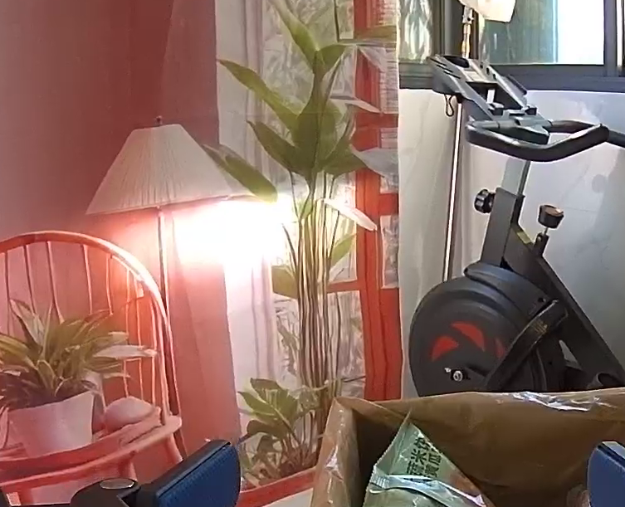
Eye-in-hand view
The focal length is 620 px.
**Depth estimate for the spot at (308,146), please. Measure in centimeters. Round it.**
108 centimeters

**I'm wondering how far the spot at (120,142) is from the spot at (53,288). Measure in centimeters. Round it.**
23 centimeters

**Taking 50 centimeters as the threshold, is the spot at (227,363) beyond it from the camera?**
Yes

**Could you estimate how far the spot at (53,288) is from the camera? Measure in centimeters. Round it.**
85 centimeters

